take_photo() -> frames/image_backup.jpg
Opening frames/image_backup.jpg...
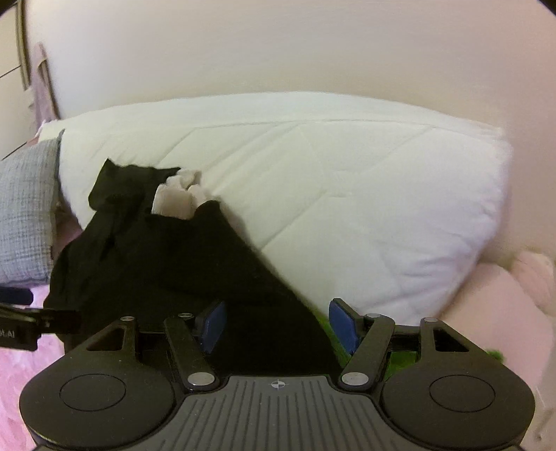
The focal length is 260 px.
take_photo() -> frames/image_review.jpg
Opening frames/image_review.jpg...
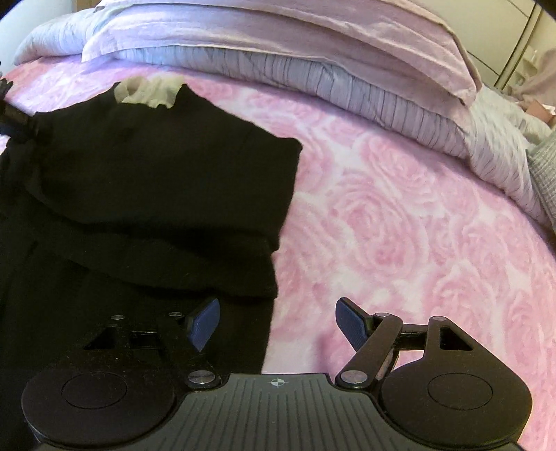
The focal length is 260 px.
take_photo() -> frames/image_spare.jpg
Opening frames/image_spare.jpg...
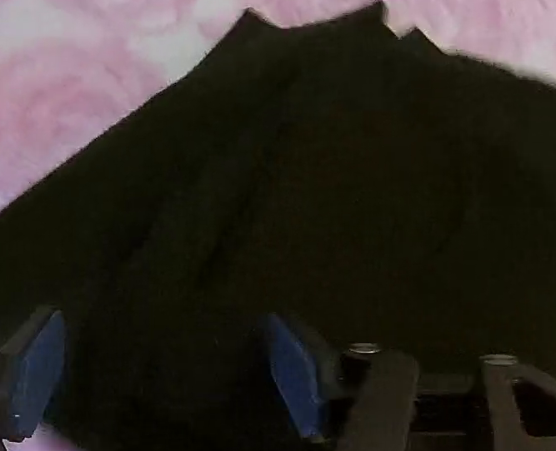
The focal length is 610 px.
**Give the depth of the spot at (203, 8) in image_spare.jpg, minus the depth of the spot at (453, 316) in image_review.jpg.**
0.096 m

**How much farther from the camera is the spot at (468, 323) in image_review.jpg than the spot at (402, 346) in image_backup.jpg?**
0.136 m

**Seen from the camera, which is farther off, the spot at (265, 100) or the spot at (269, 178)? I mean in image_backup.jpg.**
The spot at (265, 100)

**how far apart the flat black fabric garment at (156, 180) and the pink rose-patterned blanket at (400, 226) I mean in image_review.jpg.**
0.257 m

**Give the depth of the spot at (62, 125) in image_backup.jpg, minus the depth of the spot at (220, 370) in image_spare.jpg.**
0.346 m

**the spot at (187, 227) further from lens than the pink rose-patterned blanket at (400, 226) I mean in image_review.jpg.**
No

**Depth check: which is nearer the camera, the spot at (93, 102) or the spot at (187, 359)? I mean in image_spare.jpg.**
The spot at (187, 359)

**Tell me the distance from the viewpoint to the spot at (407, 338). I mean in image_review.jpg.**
0.087 m

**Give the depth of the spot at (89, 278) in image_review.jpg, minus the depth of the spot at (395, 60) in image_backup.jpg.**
-0.062 m

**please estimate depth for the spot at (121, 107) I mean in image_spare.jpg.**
0.267 m

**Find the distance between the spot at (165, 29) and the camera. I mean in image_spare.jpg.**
0.298 m

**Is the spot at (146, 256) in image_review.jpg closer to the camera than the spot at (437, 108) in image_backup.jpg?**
Yes

